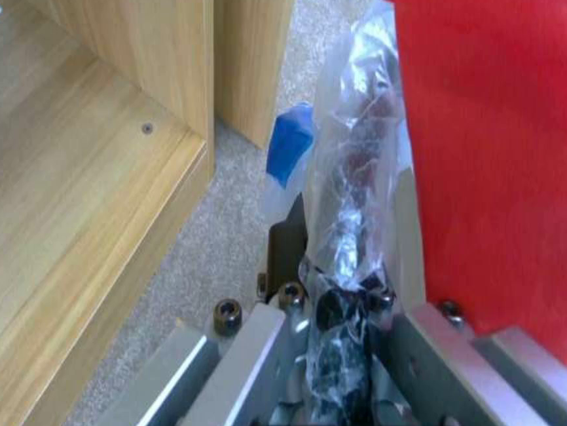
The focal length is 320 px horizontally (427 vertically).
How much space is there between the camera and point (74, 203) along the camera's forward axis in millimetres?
374

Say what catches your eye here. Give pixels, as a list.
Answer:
- red wrapper [496,145]
- crinkled bag [355,179]

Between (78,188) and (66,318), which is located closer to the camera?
(66,318)

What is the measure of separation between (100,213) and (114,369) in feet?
0.497

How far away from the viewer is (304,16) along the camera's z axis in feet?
2.560

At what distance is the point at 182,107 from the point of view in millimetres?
426

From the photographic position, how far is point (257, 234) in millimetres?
512

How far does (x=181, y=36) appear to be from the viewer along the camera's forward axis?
1.115 ft

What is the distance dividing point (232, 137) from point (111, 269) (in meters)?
0.274

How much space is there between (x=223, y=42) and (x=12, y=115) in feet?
0.894

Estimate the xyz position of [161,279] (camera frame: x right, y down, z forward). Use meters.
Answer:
(-0.174, 0.071, 0.454)

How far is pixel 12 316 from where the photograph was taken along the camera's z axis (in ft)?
1.042

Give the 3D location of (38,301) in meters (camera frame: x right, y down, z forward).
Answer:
(-0.254, 0.069, 0.328)

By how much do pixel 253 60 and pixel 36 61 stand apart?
0.957 feet

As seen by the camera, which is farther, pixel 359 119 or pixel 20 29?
pixel 20 29

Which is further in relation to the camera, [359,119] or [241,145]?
[241,145]

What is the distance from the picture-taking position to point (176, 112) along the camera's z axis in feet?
1.441

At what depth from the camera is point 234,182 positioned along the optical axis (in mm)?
535
